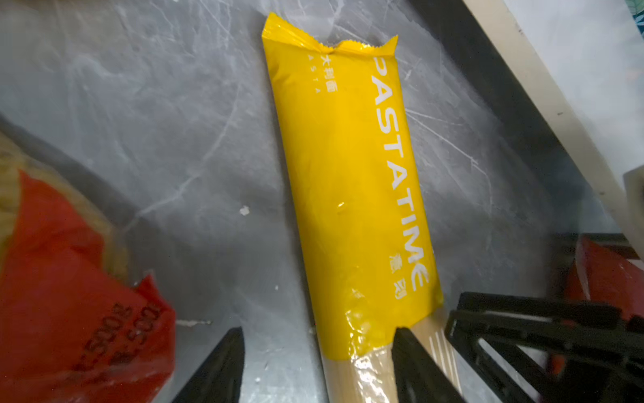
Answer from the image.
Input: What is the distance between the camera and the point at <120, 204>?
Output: 11.3 cm
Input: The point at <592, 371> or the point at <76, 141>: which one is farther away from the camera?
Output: The point at <592, 371>
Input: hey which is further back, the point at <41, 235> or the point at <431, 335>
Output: The point at <431, 335>
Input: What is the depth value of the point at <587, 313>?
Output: 14.5 cm
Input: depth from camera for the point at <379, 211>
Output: 14.1 cm
